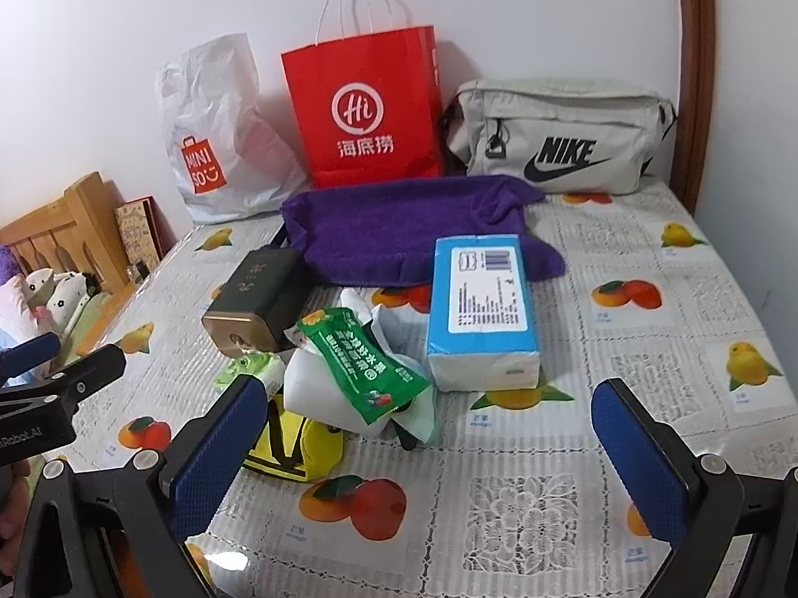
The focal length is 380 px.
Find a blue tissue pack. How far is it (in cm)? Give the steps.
Location: (482, 322)
Endpoints: (429, 315), (532, 311)
Apparent size = √((532 - 429)² + (315 - 311)²) = 103 px
Real size ≈ 8.7 cm
Depth = focal length × real size / apparent size = 380 × 8.7 / 103 = 32.1 cm
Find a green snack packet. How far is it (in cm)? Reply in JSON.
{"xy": [375, 383], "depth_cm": 27.5}
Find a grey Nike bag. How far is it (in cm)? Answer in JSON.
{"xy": [554, 133], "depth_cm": 53.1}
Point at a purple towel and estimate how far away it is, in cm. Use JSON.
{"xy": [375, 234], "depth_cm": 53.7}
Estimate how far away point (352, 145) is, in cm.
59.9
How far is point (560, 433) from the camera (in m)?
0.274
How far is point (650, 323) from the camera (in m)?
0.350
